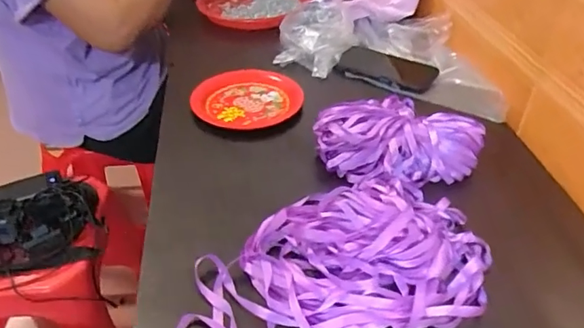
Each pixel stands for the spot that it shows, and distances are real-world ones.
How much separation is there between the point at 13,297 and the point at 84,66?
1.587ft

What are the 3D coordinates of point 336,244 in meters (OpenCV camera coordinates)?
(0.044, 0.081, 0.502)

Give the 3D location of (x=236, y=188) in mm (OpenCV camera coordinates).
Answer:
(-85, 37, 751)

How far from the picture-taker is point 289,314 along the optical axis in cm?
44.9

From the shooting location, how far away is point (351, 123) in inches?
24.93

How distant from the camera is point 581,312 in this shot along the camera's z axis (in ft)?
1.860

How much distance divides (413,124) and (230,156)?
26.9cm

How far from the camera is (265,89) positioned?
2.649 ft

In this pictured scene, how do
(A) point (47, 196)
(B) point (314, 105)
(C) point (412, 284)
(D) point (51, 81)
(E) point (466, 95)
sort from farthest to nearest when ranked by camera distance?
(D) point (51, 81) → (A) point (47, 196) → (B) point (314, 105) → (E) point (466, 95) → (C) point (412, 284)

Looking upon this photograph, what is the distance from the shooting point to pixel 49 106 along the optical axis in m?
1.092

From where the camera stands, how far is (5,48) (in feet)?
3.447

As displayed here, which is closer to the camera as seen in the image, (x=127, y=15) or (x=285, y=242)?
(x=285, y=242)

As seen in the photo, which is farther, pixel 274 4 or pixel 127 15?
pixel 274 4

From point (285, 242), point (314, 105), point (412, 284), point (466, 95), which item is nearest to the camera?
point (412, 284)

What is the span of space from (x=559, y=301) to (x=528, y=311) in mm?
36

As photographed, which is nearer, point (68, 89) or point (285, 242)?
point (285, 242)

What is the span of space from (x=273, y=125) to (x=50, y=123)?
67.8cm

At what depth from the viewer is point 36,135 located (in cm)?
120.9

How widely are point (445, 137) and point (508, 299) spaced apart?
21.0 cm

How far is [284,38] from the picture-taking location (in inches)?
34.36

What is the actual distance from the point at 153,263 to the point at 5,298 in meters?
0.268

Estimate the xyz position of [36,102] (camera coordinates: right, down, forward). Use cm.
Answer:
(-57.6, -13.9, 110.0)

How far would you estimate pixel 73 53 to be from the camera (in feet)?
3.383
